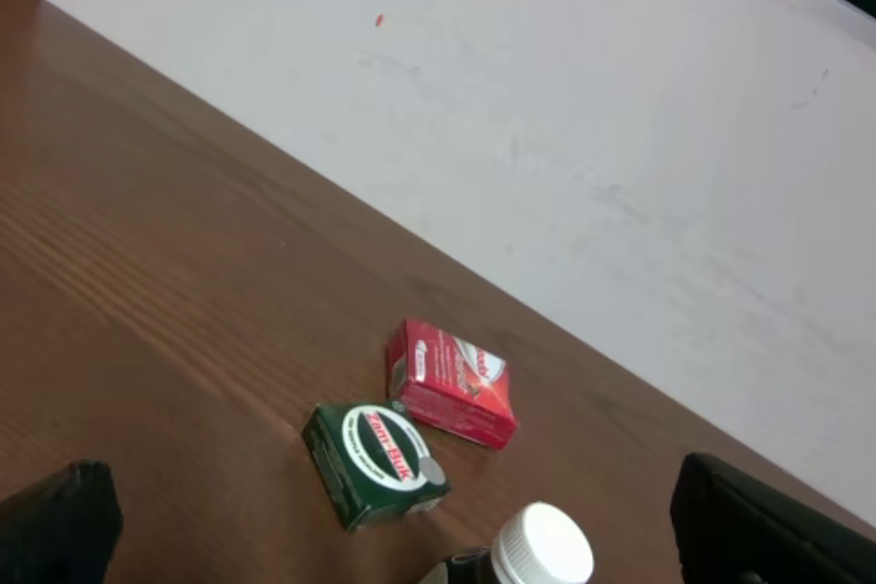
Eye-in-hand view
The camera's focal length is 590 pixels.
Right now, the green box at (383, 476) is 8.5 in from the gripper tips.
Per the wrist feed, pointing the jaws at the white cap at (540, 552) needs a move down.
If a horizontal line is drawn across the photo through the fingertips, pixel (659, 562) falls below it.
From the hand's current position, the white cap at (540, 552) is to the right.
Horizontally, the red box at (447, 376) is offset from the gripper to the right.
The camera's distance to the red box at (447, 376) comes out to 15.1 in.
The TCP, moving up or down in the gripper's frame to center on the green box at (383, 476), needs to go 6.0 in down.
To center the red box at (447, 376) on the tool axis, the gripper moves 1.6 in right and 6.1 in down.
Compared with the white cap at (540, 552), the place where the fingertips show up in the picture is higher.
